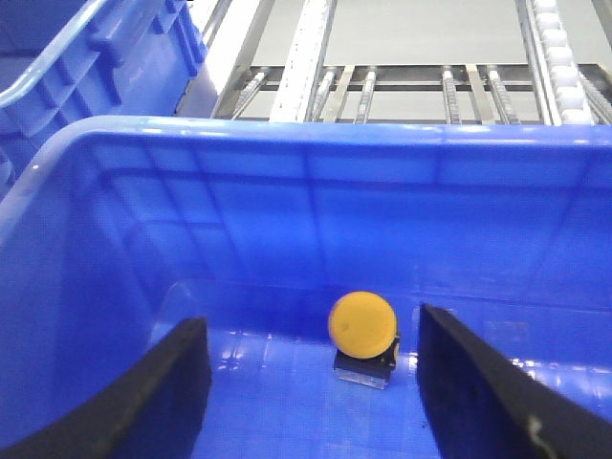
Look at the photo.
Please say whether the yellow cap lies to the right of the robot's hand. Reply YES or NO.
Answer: YES
